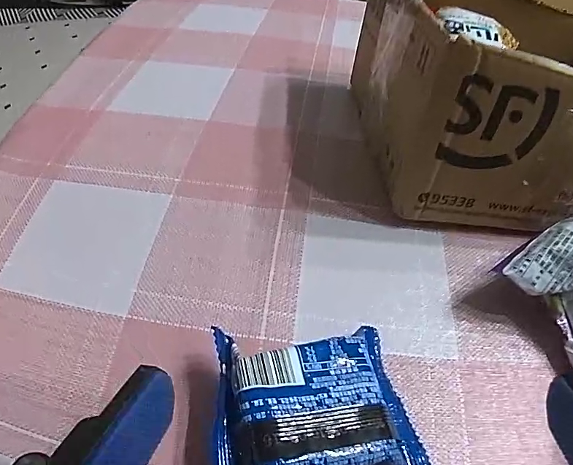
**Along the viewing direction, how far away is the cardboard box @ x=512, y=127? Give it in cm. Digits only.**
21.5

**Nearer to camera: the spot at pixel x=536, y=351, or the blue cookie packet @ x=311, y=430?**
blue cookie packet @ x=311, y=430

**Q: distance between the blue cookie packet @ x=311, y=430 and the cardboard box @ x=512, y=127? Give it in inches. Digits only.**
7.1

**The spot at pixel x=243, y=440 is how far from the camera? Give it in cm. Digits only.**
15.2

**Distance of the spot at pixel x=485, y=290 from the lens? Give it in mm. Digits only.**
244

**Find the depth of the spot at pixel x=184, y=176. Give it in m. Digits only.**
0.291

